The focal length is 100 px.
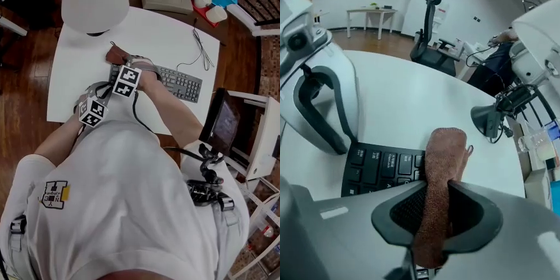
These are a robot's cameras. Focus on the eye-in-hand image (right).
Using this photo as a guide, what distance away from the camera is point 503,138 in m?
0.222

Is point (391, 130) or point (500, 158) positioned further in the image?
point (500, 158)

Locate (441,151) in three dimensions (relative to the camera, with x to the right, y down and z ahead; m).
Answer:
(0.024, 0.013, 0.109)

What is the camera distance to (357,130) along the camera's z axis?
102mm

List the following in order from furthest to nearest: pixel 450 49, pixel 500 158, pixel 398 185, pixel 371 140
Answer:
pixel 450 49
pixel 500 158
pixel 371 140
pixel 398 185

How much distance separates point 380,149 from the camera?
0.401 ft

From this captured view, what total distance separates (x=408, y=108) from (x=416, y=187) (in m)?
0.138

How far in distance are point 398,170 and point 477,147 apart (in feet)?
0.534

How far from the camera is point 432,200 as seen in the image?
0.285 ft

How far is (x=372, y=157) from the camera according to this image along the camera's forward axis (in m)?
0.115

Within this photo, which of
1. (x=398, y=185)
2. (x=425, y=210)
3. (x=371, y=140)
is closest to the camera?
(x=425, y=210)

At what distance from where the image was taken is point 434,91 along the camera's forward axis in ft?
0.706

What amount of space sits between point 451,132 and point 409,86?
0.155 metres

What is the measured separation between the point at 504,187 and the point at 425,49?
3.899ft

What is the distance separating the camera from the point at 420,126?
169 millimetres

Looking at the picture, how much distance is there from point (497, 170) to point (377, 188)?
23.6cm

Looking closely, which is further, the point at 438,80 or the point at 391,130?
the point at 438,80

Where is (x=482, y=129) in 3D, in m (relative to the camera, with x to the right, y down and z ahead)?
(0.148, -0.024, 0.198)

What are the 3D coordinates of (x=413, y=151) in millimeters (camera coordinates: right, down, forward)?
(-9, 15, 130)

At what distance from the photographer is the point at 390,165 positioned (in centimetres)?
11.6

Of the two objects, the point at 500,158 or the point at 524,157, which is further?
the point at 524,157

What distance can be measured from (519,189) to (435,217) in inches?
10.95

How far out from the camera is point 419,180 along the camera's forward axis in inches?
4.53
